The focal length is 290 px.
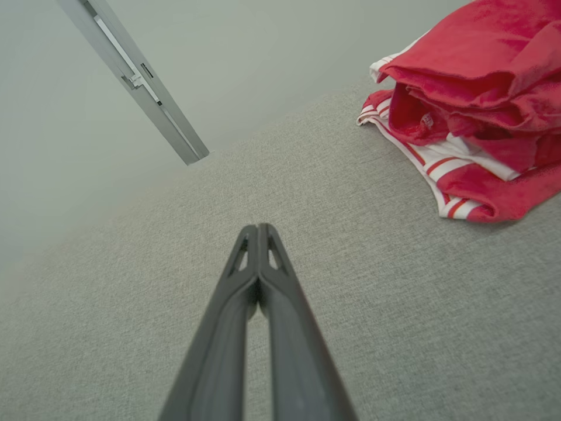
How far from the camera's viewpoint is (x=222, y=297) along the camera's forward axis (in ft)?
0.238

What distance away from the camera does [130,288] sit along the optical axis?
0.277m

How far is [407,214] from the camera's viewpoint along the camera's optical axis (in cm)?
21.6

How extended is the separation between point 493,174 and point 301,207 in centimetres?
13.5

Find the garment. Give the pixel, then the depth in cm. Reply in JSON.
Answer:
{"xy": [494, 105], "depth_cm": 15.6}

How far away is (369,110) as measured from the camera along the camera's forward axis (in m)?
0.307

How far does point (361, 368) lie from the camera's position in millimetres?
164

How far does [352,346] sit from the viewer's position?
17.2 centimetres

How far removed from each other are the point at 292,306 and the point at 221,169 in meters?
0.329

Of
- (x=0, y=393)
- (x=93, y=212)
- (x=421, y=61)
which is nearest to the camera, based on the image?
(x=421, y=61)

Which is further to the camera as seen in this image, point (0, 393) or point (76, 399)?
point (0, 393)

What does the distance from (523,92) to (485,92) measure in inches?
0.63

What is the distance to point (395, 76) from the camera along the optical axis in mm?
224

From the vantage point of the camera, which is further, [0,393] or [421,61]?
[0,393]

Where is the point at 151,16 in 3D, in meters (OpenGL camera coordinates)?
(-0.267, 0.405, -0.567)

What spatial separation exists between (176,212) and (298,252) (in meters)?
0.186

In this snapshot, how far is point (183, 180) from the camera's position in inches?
16.26

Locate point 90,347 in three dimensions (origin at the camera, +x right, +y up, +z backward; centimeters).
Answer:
(-17.5, -12.6, -24.6)
